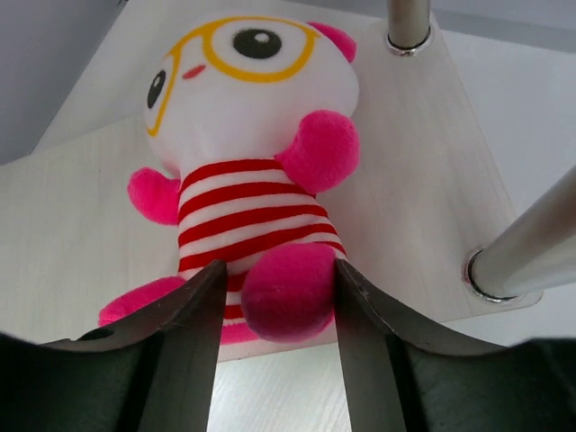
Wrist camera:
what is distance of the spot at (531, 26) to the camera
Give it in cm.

approx. 26.8 centimeters

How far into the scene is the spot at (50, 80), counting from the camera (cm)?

approx. 45.6 centimeters

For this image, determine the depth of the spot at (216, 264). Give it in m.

approx. 0.134 meters

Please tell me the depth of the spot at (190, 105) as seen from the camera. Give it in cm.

approx. 15.6 centimeters

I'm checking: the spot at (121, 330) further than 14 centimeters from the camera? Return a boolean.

false

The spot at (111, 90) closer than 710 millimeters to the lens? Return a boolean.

true

